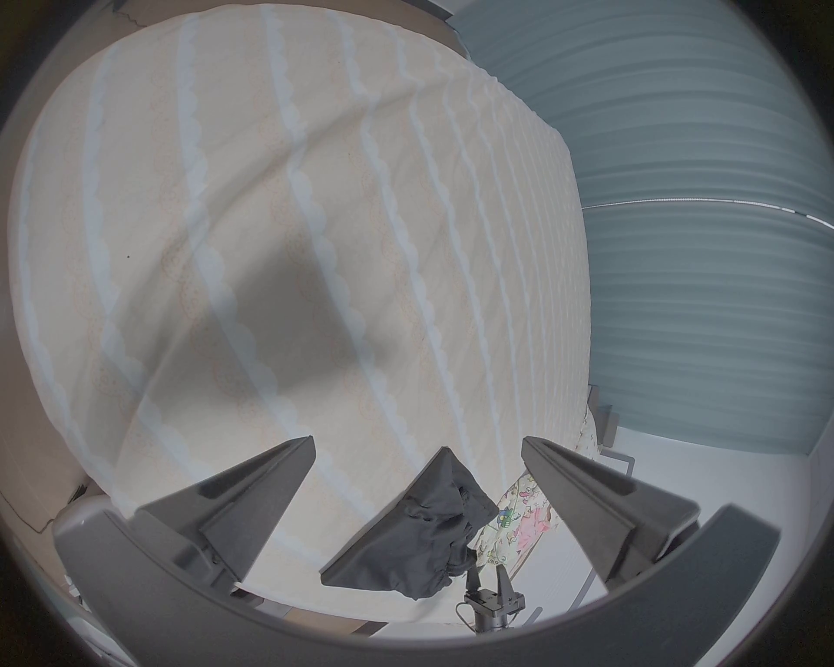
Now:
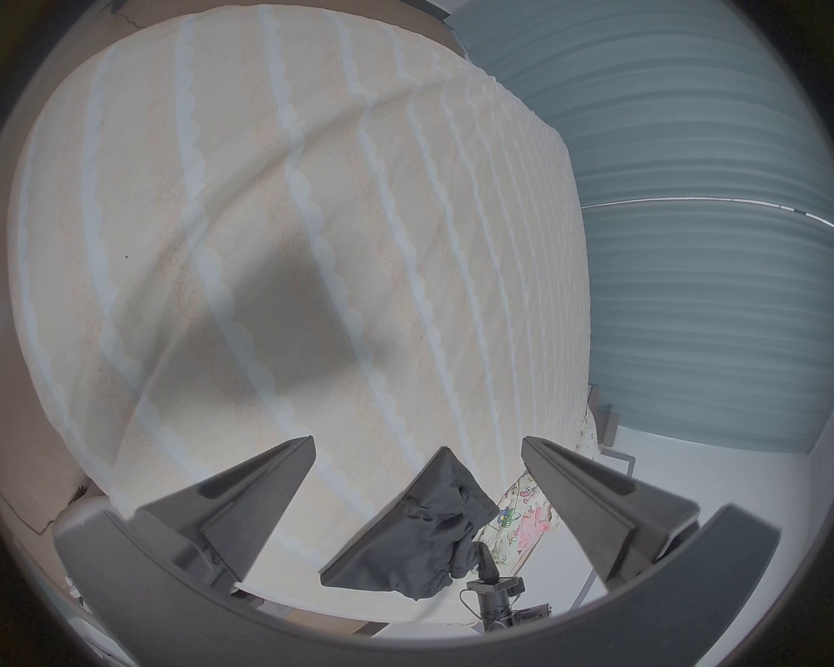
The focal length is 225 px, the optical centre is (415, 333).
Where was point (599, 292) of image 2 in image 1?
[599, 292]
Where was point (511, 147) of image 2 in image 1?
[512, 148]
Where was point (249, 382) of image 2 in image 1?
[251, 382]
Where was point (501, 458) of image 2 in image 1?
[501, 459]
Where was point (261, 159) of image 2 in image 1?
[264, 159]
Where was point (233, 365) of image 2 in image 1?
[235, 365]
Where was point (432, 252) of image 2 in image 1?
[434, 253]
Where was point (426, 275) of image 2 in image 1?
[427, 276]
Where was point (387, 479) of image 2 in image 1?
[387, 479]
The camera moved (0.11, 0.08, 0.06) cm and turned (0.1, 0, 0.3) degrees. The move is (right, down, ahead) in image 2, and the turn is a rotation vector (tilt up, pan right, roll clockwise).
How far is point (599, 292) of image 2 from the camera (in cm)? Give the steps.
In image 1: (599, 292)
Lens distortion: too large to triangulate
Depth by eye ~ 115.8 cm
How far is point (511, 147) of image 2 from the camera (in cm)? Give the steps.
In image 1: (512, 148)
Lens distortion: too large to triangulate
Depth by eye ~ 33.3 cm
